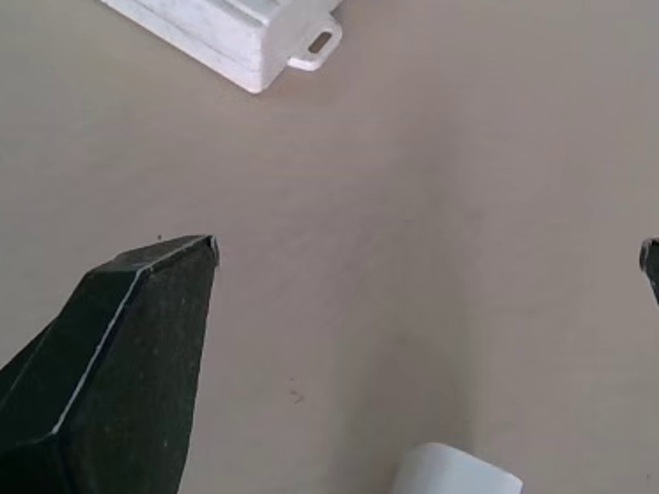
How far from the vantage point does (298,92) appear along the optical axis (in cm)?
22.9

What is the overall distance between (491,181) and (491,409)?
0.245ft

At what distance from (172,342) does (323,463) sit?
0.117 meters

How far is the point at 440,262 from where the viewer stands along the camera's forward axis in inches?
8.49

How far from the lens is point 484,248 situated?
219mm

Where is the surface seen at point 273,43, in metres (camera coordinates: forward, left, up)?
(0.203, 0.016, 0.060)

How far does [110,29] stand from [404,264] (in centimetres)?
11.9

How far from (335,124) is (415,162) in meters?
0.029

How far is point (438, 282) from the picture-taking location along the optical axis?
0.699 feet

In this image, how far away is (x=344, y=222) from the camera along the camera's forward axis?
0.709ft

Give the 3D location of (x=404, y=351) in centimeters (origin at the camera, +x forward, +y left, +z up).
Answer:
(20.4, -2.2, -3.0)

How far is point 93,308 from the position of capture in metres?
0.072

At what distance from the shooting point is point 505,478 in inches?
6.80

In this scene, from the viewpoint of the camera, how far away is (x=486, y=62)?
0.820 ft

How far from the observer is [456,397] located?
0.657 ft

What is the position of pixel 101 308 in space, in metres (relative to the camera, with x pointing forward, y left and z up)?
(0.072, 0.023, -0.006)
